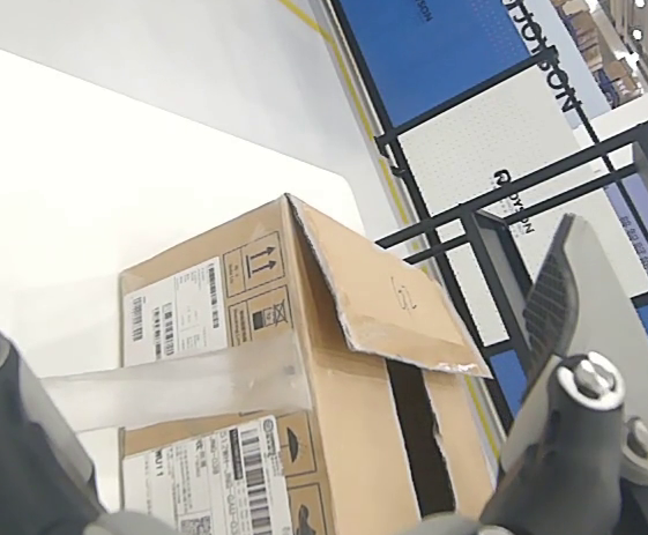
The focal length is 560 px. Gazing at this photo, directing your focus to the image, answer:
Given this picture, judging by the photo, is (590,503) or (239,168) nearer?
(590,503)

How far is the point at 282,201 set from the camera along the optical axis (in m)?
0.352

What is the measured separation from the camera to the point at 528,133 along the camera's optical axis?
10.219 ft

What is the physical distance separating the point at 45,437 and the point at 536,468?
0.067m

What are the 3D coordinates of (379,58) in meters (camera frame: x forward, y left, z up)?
(3.480, -0.364, 1.350)

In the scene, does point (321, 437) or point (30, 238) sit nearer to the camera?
point (321, 437)

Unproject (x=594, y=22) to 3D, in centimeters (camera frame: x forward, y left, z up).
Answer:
(508.5, -257.6, 230.9)

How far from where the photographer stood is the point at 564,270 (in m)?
0.105

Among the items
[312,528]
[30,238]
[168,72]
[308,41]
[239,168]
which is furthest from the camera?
[308,41]

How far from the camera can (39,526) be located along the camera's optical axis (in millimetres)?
68

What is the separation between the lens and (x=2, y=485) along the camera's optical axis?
69 millimetres

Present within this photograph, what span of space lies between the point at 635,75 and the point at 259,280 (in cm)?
599.7

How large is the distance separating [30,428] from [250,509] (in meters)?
0.249

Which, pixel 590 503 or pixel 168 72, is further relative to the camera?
pixel 168 72

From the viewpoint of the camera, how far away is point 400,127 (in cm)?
341.3

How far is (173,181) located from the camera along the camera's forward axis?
21.19 inches

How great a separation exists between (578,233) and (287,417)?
8.61 inches

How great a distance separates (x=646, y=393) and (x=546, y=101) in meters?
3.355

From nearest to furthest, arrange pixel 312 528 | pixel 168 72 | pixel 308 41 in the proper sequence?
pixel 312 528 → pixel 168 72 → pixel 308 41

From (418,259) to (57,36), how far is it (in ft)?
3.796

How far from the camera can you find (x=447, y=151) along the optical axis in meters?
3.311

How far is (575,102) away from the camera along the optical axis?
120.49 inches

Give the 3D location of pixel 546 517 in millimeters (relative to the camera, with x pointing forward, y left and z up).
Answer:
(72, -27, -30)
